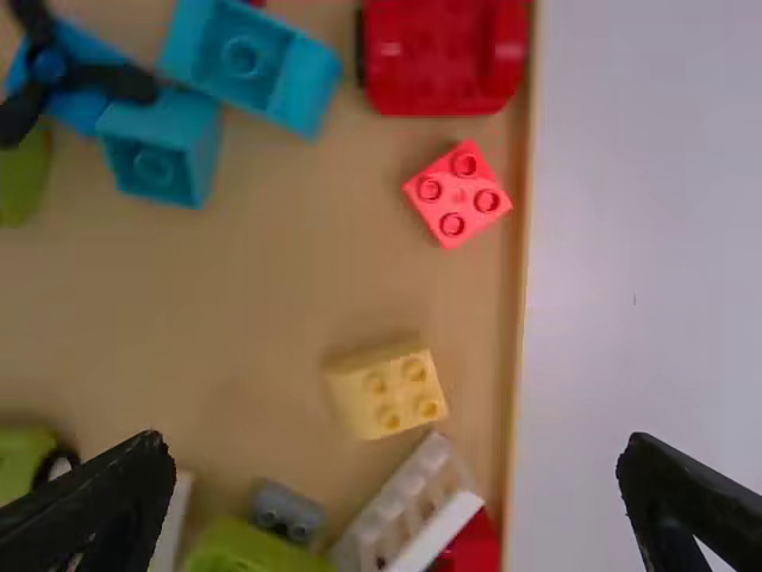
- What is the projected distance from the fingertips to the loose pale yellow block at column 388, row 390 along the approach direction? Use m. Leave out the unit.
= 0.087
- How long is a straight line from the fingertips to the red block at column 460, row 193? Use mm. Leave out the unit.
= 115
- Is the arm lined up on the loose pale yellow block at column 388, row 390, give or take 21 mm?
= Nope
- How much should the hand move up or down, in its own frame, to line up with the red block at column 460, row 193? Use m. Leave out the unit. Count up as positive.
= 0.027
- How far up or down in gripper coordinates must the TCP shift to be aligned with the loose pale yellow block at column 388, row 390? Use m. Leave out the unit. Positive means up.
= -0.051
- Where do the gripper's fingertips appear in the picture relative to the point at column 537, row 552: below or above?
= Above
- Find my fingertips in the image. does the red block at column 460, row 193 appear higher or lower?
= Higher
